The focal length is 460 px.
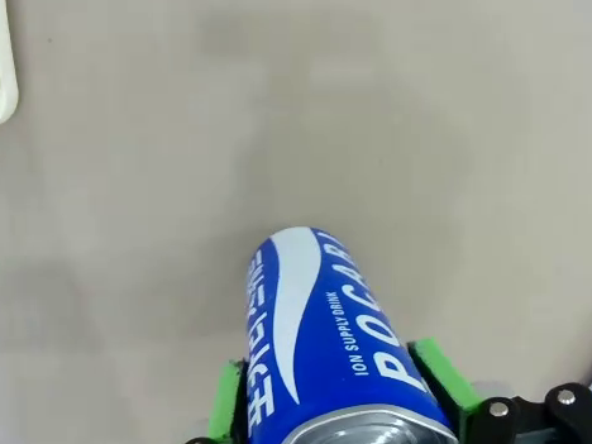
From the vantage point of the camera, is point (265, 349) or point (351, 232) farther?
point (351, 232)

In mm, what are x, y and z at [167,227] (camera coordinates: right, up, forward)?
(-61, -2, 211)

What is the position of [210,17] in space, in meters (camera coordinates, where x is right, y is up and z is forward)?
(-0.038, 0.089, 0.185)

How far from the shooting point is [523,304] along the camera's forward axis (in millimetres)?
240

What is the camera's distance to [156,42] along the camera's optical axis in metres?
0.186

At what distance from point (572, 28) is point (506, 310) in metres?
0.161

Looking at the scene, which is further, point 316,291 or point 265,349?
point 316,291

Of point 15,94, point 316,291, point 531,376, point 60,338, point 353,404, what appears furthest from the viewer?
point 531,376

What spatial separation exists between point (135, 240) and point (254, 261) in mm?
60

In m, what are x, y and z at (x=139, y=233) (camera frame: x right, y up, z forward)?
(-0.075, -0.005, 0.211)

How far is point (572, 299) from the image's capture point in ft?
0.796

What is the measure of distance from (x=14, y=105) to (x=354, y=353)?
0.614 ft

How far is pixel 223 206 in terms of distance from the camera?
0.691 feet

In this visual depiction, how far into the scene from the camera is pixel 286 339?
121 mm

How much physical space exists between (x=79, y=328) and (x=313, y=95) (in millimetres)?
170

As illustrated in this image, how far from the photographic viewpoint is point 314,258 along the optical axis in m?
0.168

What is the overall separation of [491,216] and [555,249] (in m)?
0.051

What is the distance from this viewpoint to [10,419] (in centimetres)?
24.1

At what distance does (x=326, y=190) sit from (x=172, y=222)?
0.074m

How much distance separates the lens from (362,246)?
0.221 metres

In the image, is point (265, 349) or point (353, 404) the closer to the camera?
point (353, 404)

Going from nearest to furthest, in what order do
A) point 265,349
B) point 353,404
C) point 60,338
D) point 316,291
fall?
point 353,404
point 265,349
point 316,291
point 60,338

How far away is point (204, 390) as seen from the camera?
240 millimetres
